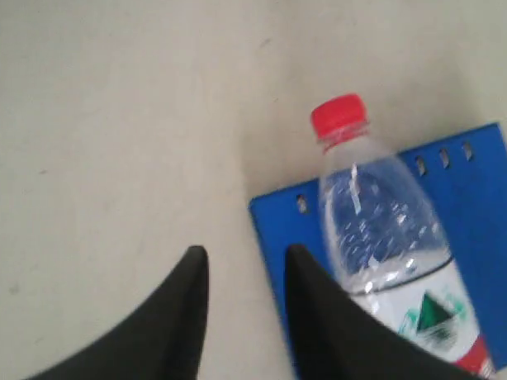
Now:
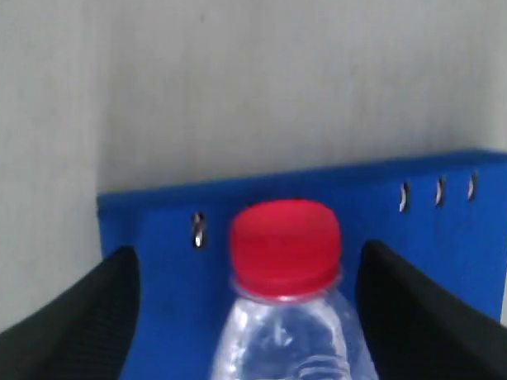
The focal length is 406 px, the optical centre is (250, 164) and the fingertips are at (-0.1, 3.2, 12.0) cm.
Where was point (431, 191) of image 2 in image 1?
[438, 159]
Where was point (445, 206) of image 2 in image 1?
[452, 167]
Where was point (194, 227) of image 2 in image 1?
[298, 203]
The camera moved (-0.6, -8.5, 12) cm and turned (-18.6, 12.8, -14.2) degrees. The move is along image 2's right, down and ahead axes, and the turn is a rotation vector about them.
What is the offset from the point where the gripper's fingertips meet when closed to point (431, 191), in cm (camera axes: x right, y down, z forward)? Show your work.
Match in image 1: (438, 159)
Lens distortion: small
Corrected for the turn = (438, 159) rotated by (18.6, -12.8, 14.2) degrees = (354, 63)
Disparity in y = 63 - 191 = -128 px
Pixels from centre = 63 - 164 = -101 px
Depth = (focal length * move down - pixels from centre * move ahead) / disparity = (406 * (-8.5) - (-101) * 12) / (-128) = (-3451 - (-1212)) / (-128) = -2239 / (-128) = 17.5 cm
Right of the camera = (x - centre x) * depth / focal length = (431 - 250) * 17.5 / 406 = 7.8 cm
Down from the camera = (y - centre y) * depth / focal length = (191 - 164) * 17.5 / 406 = 1.2 cm
From the fingertips = (right, down, depth) - fingertips = (7.8, 1.2, 17.5) - (-0.1, 3.2, 12.0) = (7.9, -2.0, 5.5) cm
Is that point where the fingertips would close? no
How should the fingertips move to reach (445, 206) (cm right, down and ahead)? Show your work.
Match in image 1: (452, 167)
Lens distortion: small
Corrected for the turn = (452, 167) rotated by (18.6, -12.8, 14.2) degrees = (363, 74)
Disparity in y = 74 - 206 = -132 px
Pixels from centre = 74 - 164 = -90 px
Depth = (focal length * move down - pixels from centre * move ahead) / disparity = (406 * (-8.5) - (-90) * 12) / (-132) = (-3451 - (-1080)) / (-132) = -2371 / (-132) = 18.0 cm
Right of the camera: about 8.5 cm
Down from the camera: about 1.9 cm
From the fingertips = (right, down, depth) - fingertips = (8.5, 1.9, 18.0) - (-0.1, 3.2, 12.0) = (8.6, -1.3, 6.0) cm
Is that point where the fingertips would close? no
